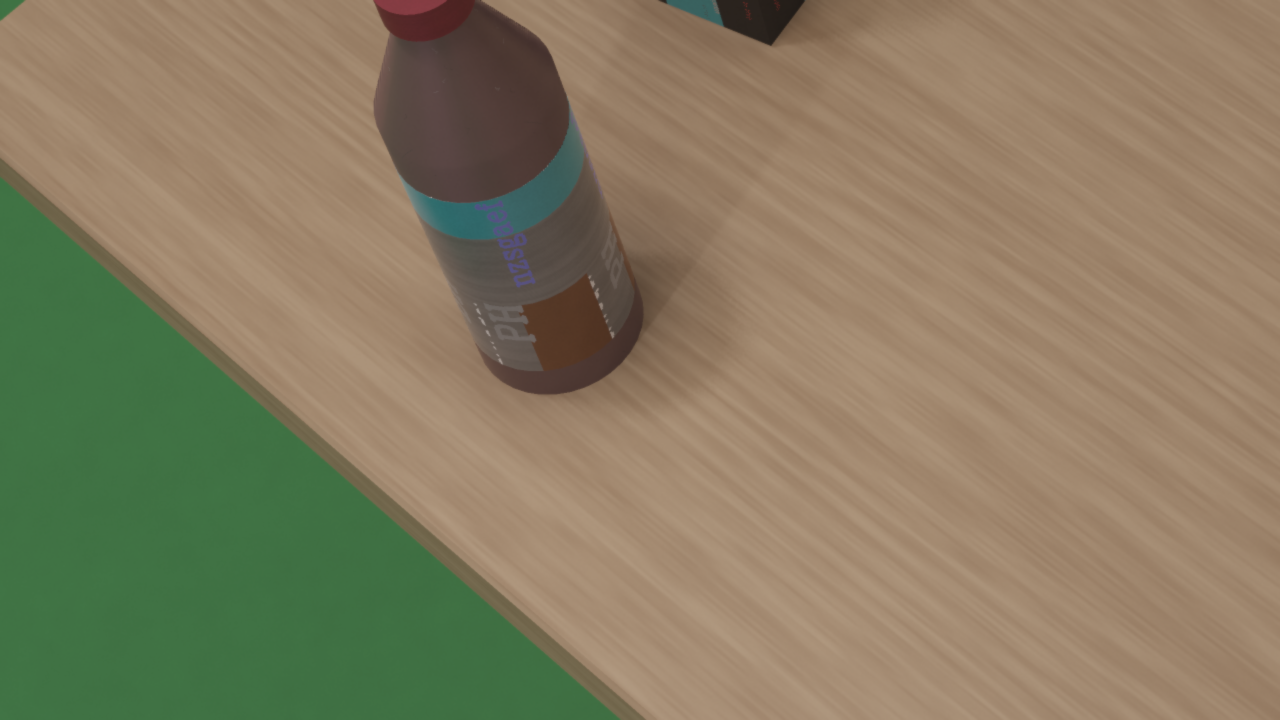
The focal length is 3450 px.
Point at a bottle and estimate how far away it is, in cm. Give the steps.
Location: (506, 193)
Opposite edges: (418, 217), (587, 152)
Apparent size = sqrt((587 - 418)^2 + (217 - 152)^2) = 181 px
True size: about 5.8 cm
Depth = focal length * true size / apparent size = 3450 * 5.8 / 181 = 110.6 cm
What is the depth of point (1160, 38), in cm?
120.6
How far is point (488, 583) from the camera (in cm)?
114.5
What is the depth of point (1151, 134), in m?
1.19
